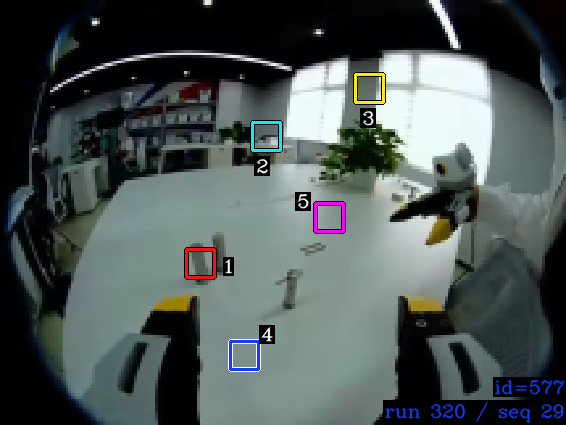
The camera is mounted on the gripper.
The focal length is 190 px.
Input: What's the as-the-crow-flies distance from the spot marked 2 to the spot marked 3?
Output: 2369 mm
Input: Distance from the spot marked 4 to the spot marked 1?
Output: 144 mm
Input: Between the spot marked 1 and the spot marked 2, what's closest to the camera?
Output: The spot marked 1
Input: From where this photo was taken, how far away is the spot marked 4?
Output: 165 mm
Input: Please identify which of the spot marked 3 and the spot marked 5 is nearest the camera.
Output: The spot marked 5
